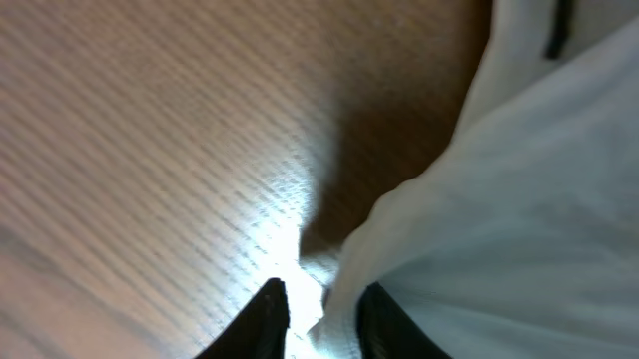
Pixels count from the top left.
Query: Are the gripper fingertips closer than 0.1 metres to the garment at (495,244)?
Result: Yes.
